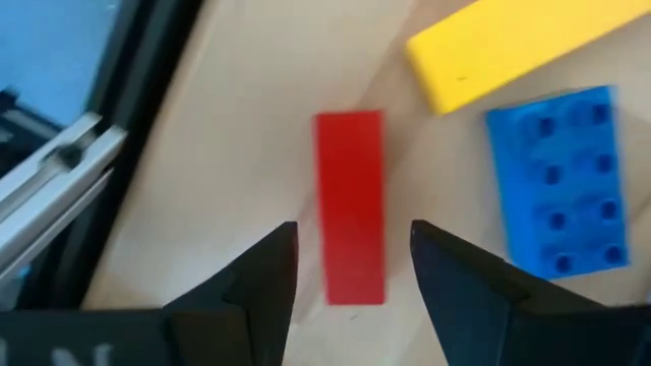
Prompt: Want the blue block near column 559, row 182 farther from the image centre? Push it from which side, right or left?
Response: Left.

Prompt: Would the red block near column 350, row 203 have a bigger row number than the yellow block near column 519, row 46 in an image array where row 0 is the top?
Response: Yes.

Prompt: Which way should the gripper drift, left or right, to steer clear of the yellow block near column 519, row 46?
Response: Left.

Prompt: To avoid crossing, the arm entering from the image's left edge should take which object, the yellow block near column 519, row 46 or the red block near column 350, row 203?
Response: The red block.

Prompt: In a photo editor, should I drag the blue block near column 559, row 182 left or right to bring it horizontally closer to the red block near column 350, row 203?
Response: Left.

